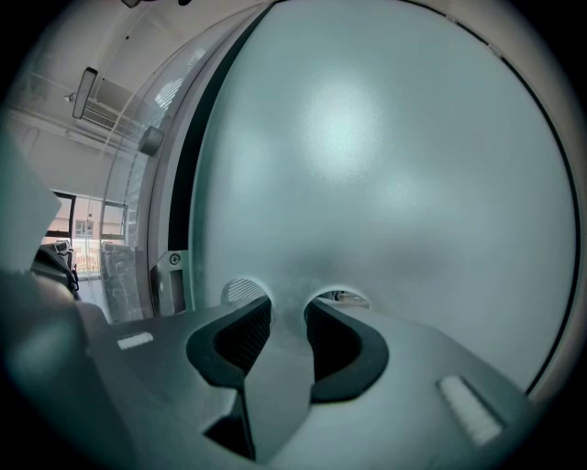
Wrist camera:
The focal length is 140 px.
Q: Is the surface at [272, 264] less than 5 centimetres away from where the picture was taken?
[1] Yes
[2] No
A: 2
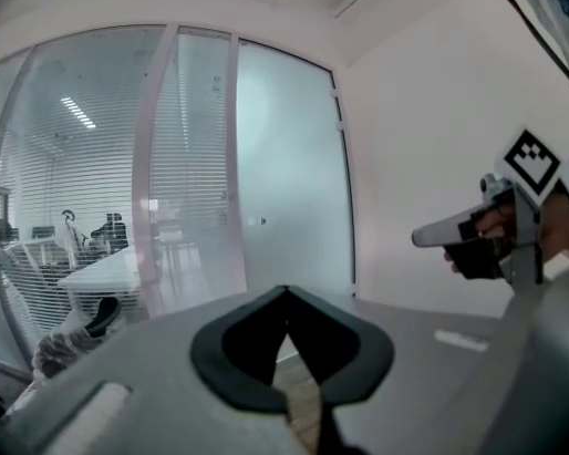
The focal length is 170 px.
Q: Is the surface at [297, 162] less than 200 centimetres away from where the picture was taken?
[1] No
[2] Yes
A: 2
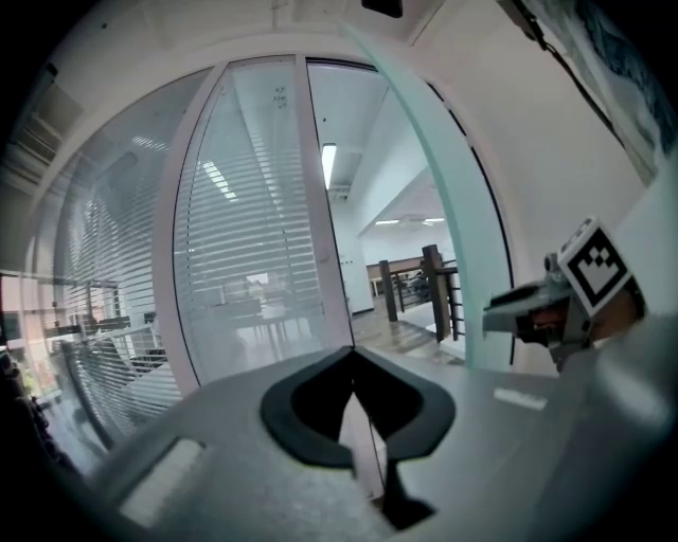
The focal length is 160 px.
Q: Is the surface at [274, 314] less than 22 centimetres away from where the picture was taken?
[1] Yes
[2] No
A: 2
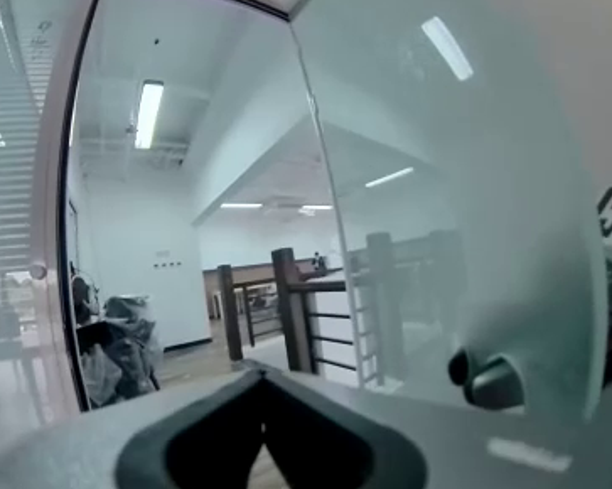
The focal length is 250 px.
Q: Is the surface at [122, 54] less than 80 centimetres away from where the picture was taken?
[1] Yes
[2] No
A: 2
